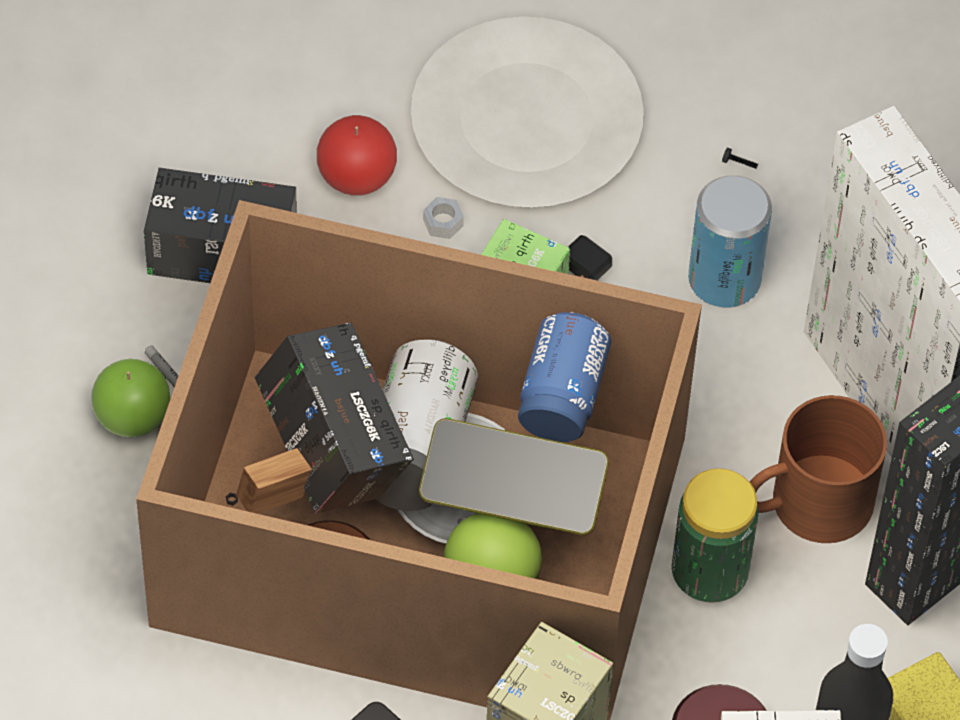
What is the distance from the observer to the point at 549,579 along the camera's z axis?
352.9cm

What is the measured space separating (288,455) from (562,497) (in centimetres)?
22.9

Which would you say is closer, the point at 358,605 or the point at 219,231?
the point at 358,605

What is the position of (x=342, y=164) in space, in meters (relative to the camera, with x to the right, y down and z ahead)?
(-0.123, -0.175, 3.686)

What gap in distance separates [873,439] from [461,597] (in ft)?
1.416

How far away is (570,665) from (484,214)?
58.8 centimetres

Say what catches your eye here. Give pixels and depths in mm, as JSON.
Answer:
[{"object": "jar", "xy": [563, 376], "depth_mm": 3388}, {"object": "plate", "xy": [527, 111], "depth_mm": 3784}]

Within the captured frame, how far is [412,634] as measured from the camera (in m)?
3.389

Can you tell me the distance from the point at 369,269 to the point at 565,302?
171 mm

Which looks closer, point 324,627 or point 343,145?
point 324,627

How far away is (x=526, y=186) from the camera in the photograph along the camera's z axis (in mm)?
3732

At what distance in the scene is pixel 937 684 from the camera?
3444 millimetres

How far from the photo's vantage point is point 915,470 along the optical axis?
333.1 centimetres

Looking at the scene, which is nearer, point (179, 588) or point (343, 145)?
point (179, 588)

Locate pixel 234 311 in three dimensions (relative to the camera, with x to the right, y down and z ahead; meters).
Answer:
(-0.209, -0.041, 3.495)

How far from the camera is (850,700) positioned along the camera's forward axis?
10.806 ft

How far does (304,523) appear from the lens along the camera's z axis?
3.552 metres

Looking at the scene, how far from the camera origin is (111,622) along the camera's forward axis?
350.1cm
